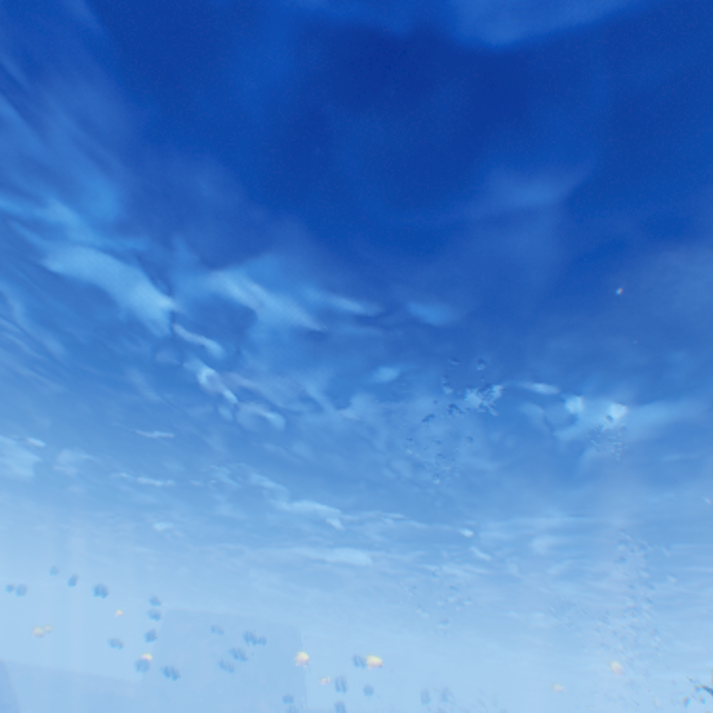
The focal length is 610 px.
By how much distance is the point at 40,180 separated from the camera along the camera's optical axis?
9339mm

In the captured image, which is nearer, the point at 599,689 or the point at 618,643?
the point at 618,643

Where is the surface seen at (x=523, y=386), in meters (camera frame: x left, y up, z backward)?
(-3.45, -0.64, -13.27)

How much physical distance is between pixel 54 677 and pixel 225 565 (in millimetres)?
12357

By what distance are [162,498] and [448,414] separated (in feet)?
48.0

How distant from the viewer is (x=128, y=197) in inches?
374

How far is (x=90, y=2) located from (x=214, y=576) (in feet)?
123

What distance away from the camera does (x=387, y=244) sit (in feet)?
32.5

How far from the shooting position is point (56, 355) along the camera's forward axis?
569 inches

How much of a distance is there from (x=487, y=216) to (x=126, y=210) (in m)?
5.69

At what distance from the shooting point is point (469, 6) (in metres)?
6.65

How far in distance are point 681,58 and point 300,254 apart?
5702 millimetres

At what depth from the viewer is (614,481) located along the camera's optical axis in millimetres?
17113

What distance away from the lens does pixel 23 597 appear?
235 ft

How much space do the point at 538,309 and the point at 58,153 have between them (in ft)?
26.9

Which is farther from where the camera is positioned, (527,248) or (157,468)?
(157,468)

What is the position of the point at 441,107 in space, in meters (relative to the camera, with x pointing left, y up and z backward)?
(-1.00, 3.03, -7.70)

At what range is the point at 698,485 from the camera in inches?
656

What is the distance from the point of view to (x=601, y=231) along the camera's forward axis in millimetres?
9247

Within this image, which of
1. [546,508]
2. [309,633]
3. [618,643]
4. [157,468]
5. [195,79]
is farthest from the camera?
[309,633]

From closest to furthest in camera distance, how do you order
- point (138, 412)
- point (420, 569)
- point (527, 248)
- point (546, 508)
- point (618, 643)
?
point (527, 248) < point (138, 412) < point (546, 508) < point (420, 569) < point (618, 643)

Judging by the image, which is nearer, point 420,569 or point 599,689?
point 420,569

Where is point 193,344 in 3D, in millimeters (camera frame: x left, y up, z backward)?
(3653, 267, -13247)
